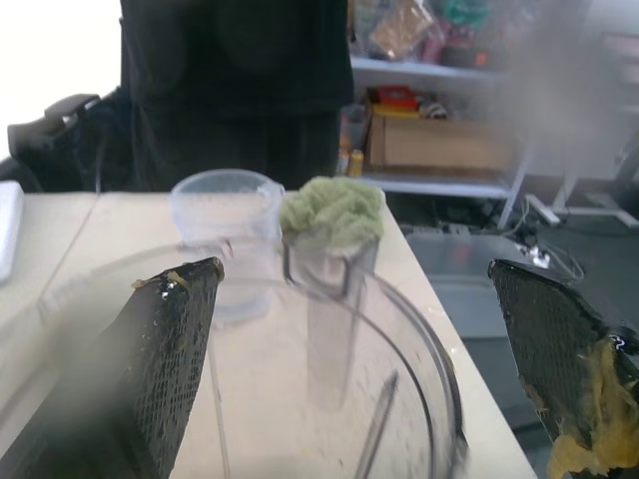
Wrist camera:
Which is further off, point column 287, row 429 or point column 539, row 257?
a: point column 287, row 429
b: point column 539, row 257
b
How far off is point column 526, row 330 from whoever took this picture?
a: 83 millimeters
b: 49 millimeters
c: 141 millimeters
a
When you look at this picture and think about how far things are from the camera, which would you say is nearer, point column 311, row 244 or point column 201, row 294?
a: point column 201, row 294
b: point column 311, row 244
a
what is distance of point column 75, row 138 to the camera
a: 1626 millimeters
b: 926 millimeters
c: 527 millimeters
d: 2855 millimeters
b
